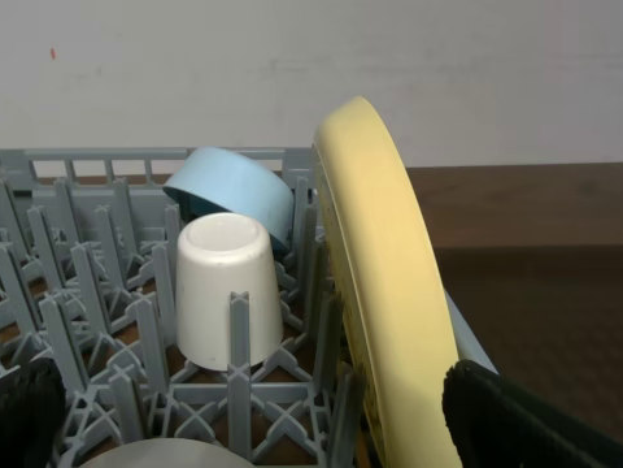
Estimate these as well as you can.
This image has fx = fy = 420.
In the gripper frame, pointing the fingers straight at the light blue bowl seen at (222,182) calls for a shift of 0.8 inches to the left and 1.3 inches down.
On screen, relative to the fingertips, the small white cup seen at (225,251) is higher.
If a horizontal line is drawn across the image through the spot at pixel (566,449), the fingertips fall above it.
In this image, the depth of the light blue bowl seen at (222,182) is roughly 12.6 inches.
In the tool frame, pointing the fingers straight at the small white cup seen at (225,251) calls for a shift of 0.5 inches to the left and 1.7 inches down.
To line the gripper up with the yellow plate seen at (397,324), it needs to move 1.8 inches to the right.
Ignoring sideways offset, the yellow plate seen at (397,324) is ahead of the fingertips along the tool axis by 1.2 inches.
